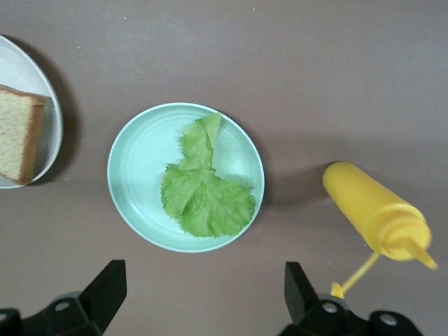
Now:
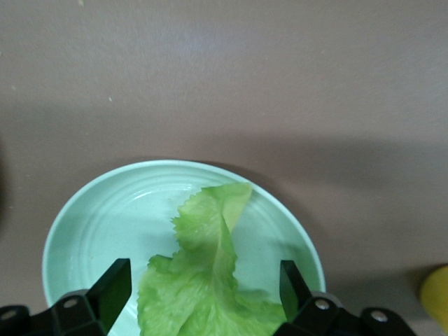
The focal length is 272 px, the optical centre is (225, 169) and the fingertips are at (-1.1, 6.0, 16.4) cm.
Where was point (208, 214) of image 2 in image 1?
[199, 135]
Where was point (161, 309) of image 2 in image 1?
[174, 191]
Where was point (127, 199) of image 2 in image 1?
[153, 130]
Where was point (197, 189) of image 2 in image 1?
[192, 120]
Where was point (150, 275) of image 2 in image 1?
[167, 174]
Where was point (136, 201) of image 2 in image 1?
[158, 131]
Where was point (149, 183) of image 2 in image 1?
[165, 119]
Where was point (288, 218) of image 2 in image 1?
[244, 135]
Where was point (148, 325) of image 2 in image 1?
[167, 200]
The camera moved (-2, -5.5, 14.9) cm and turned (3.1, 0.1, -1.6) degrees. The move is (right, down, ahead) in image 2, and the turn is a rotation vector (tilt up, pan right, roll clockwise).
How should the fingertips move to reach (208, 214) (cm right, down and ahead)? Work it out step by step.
Same point in image 1: (199, 135)
Lens distortion: small
With the camera's turn undone = (199, 135) rotated by (-3.1, -0.1, 1.6) degrees = (199, 149)
Shift in y = 149 - 214 = -65 px
Pixels from centre = 149 - 169 = -20 px
Depth = (focal length * move down - pixels from centre * move ahead) / shift = (272 * (-5.5) - (-20) * 14.9) / (-65) = (-1496 - (-298)) / (-65) = -1198 / (-65) = 18.4 cm
Right of the camera = (x - centre x) * depth / focal length = (208 - 225) * 18.4 / 272 = -1.1 cm
Down from the camera = (y - centre y) * depth / focal length = (214 - 169) * 18.4 / 272 = 3.0 cm
Offset = (right, down, depth) - fingertips = (-1.1, 3.0, 18.4) - (-1.1, 6.0, 16.4) = (0.0, -3.0, 2.0) cm
If I closed now, would that point be between the fingertips? no
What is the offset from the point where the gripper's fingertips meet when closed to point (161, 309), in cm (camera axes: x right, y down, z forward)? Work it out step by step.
Same point in image 1: (174, 191)
Lens distortion: small
With the camera's turn undone = (174, 191) rotated by (-3.1, -0.1, 1.6) degrees = (172, 204)
Shift in y = 204 - 309 = -105 px
Pixels from centre = 204 - 169 = 35 px
Depth = (focal length * move down - pixels from centre * move ahead) / shift = (272 * (-5.5) - 35 * 14.9) / (-105) = (-1496 - 521.5) / (-105) = -2017.5 / (-105) = 19.2 cm
Right of the camera = (x - centre x) * depth / focal length = (161 - 225) * 19.2 / 272 = -4.5 cm
Down from the camera = (y - centre y) * depth / focal length = (309 - 169) * 19.2 / 272 = 9.9 cm
Offset = (right, down, depth) - fingertips = (-4.5, 9.9, 19.2) - (-1.1, 6.0, 16.4) = (-3.4, 3.9, 2.8) cm
If I closed now, would that point be between the fingertips? no
